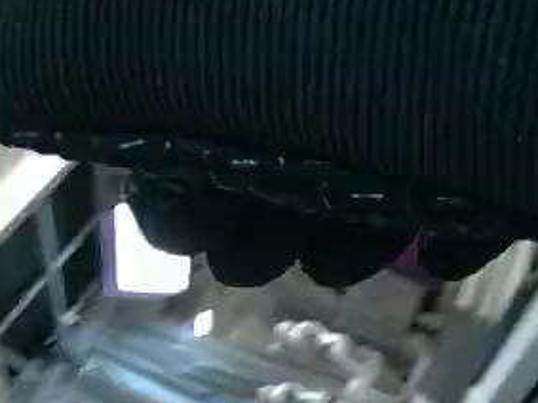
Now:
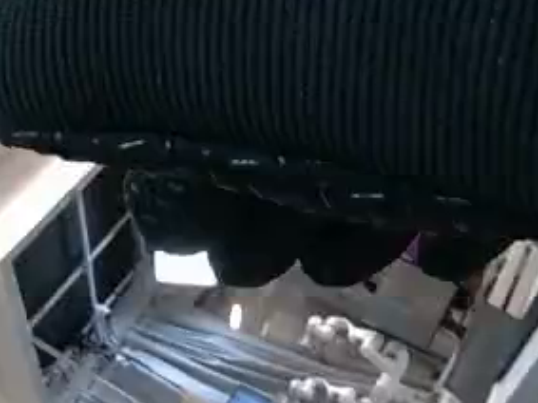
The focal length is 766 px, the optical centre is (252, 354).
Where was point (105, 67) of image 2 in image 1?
moved
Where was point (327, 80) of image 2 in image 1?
moved
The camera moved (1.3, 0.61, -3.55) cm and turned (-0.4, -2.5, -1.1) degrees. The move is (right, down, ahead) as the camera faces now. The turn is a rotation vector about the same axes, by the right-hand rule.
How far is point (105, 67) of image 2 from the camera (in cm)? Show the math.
Same point in image 1: it moved, so can't triangulate
Depth by eye ≈ 9.5 cm
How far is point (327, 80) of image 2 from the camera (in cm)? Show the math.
Same point in image 1: it moved, so can't triangulate
Depth by eye ≈ 8.8 cm
